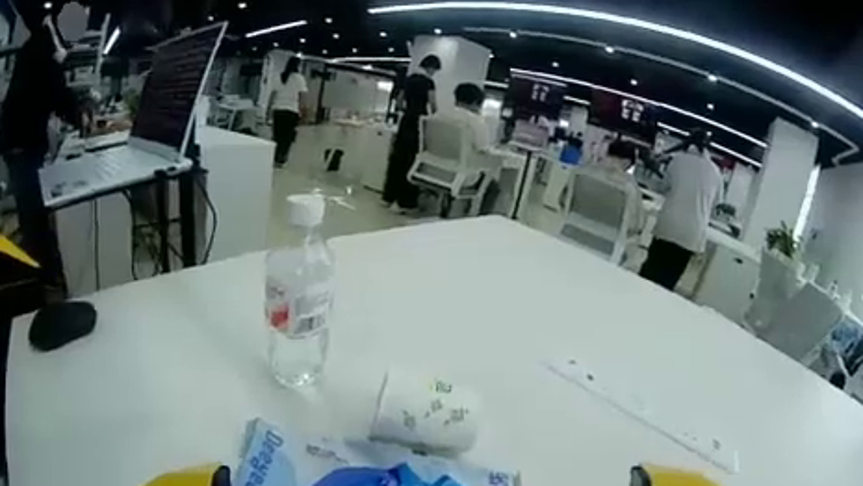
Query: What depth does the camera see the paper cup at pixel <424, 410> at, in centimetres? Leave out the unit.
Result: 29.3
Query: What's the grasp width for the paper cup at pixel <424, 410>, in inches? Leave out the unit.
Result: 2.2
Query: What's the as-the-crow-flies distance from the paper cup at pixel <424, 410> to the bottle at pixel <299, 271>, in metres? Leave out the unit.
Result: 0.149
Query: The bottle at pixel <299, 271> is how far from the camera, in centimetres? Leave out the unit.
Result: 30.8
